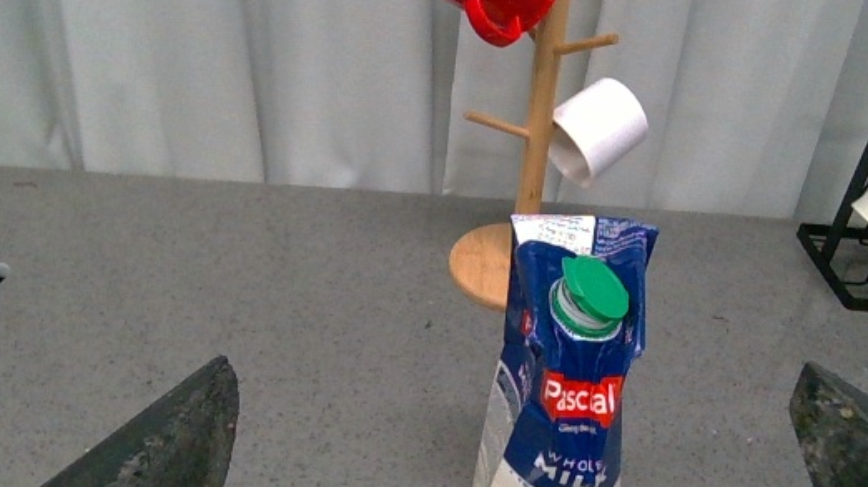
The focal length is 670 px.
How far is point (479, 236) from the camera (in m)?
0.639
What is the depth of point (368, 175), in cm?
72.3
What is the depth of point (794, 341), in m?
0.558
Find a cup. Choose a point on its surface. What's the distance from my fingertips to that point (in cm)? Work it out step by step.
Where the fingertips would meet: at (515, 382), depth ≈ 10.2 cm
Cup: at (602, 122), depth ≈ 52.6 cm
Ahead = object depth - fingertip depth = 52.6 - 10.2 = 42.4 cm
Right of the fingertips ≈ 11.2 cm
Down from the fingertips ≈ -12.9 cm
Total distance = √(ahead² + right² + down²) = √(42.4² + 11.2² + (-12.9)²) = 45.7 cm
